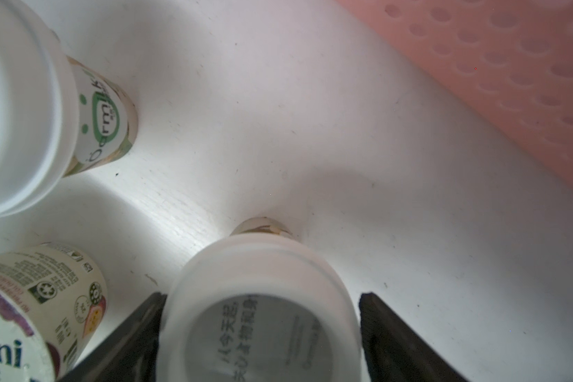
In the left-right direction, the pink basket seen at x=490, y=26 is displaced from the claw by 9cm right.
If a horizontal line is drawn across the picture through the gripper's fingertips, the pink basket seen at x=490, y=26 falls above it.
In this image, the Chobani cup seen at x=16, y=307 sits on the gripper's left.
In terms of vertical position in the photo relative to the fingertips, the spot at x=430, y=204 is further up.
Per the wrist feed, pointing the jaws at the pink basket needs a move up.
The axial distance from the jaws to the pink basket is 4cm.
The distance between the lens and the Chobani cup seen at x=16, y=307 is 9cm.
